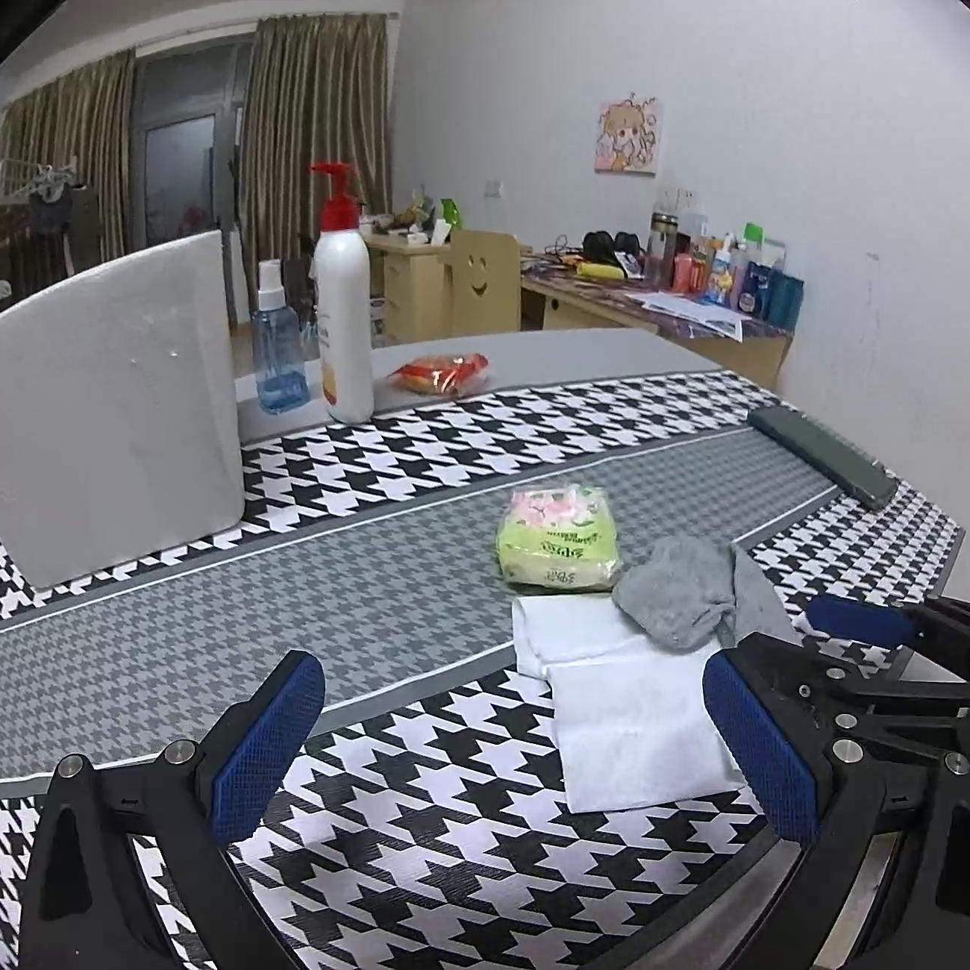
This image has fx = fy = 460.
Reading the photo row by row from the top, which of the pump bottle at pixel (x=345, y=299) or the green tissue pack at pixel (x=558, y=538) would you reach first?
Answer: The pump bottle.
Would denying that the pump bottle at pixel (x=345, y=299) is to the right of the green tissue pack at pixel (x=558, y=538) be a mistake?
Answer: No.
